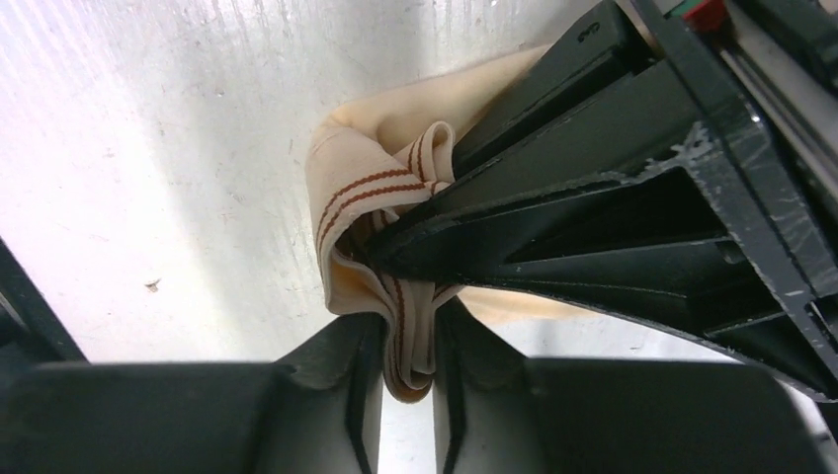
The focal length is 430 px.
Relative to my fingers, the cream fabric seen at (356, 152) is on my left.
